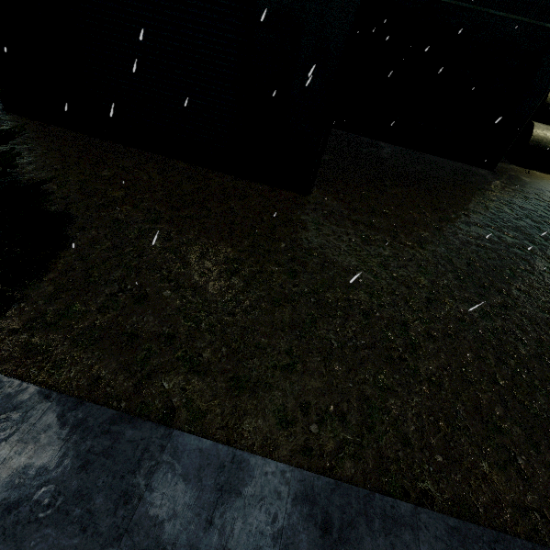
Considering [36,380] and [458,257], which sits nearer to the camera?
[36,380]

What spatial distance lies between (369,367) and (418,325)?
57.2 inches

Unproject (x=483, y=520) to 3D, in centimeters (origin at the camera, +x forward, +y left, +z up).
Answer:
(300, -216, -254)

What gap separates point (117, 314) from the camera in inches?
161

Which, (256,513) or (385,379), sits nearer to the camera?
(256,513)

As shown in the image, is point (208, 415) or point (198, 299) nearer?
point (208, 415)

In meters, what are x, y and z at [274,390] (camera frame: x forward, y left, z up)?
(3.66, 0.01, -1.45)

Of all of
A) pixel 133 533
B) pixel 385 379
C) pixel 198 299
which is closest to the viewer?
pixel 133 533

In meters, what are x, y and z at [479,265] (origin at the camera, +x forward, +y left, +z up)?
(6.88, -4.86, 0.21)

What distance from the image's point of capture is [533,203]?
11185mm

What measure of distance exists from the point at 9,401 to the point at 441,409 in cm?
494

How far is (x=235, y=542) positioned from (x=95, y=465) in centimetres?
140

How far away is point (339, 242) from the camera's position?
6.51 metres

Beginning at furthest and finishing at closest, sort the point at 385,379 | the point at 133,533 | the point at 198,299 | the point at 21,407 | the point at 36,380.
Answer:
1. the point at 198,299
2. the point at 385,379
3. the point at 36,380
4. the point at 21,407
5. the point at 133,533

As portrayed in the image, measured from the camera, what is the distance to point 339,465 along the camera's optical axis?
315 centimetres

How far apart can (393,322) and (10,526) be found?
195 inches

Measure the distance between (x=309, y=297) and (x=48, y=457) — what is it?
3.76 meters

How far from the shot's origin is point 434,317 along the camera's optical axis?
523cm

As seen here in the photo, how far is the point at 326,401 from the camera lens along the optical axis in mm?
3668

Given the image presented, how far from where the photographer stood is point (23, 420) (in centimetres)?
284

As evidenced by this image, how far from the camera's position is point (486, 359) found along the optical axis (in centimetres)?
468

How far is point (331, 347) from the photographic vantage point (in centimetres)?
431

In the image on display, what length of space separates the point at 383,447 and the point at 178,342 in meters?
2.82
